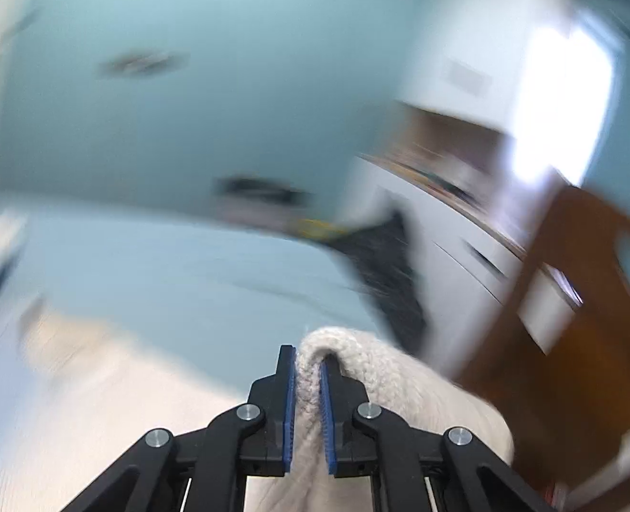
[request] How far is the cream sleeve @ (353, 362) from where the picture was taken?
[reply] Depth: 101 mm.
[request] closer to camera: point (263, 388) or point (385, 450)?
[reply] It looks like point (385, 450) is nearer.
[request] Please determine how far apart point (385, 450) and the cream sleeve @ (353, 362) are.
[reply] Roughly 45 mm in a straight line.
